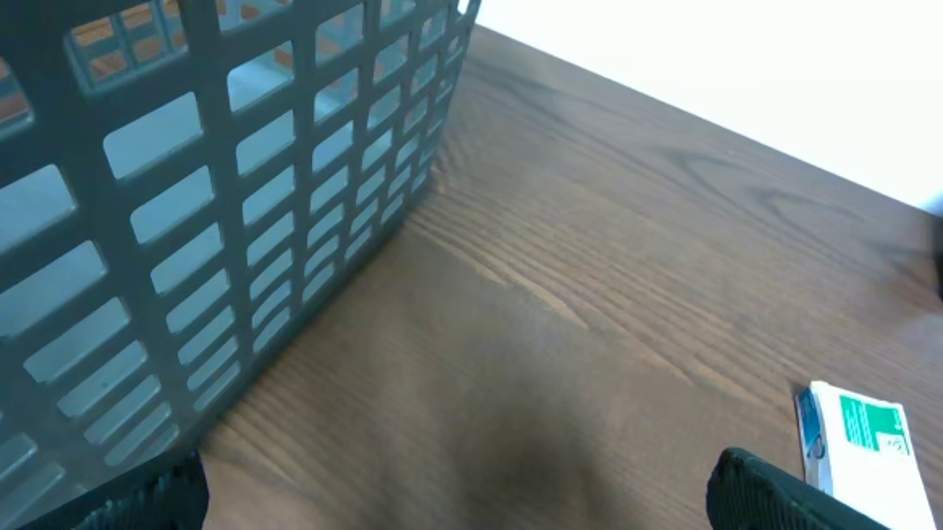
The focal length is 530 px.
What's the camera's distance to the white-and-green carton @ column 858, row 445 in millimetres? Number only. 298
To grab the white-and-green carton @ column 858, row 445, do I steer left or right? right
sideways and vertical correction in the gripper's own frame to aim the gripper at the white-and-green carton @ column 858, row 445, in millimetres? 232 right / 138 down
